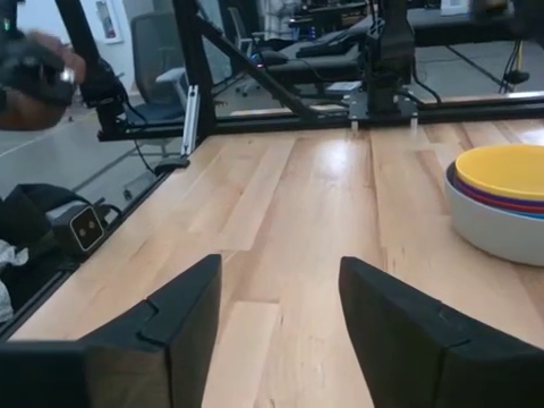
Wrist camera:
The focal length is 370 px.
Report the depth value at the spot at pixel 54,331.
A. 19.4 centimetres B. 33.1 centimetres
Answer:
B
How much farther into the scene does the yellow bowl @ 532,171 lie than the grey bowl @ 528,231?
A. 2.1 centimetres B. 7.4 centimetres C. 3.2 centimetres D. 4.9 centimetres
Answer:
B
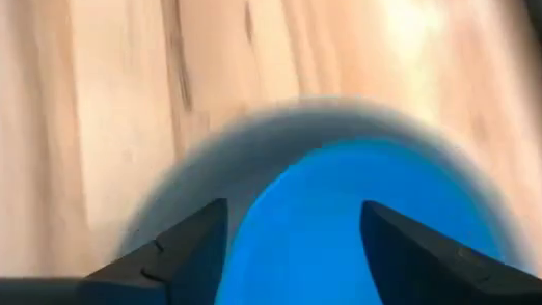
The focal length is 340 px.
Report the depth value at the grey bowl @ 200,174.
A. 29.8 centimetres B. 17.0 centimetres
Answer:
B
